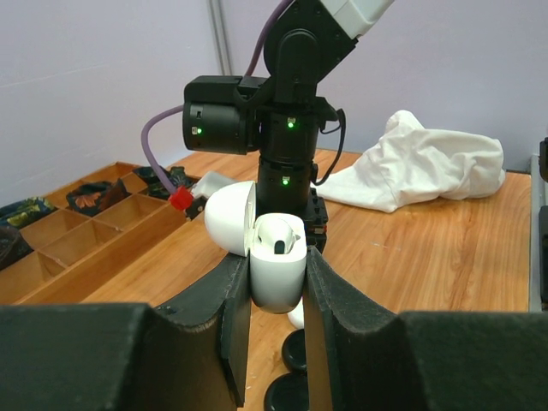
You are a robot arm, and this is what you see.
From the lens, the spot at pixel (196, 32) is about 82.2 centimeters away.
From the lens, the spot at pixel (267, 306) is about 11.8 centimeters away.
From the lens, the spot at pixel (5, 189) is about 55.9 centimeters away.
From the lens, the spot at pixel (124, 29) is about 67.0 centimeters away.
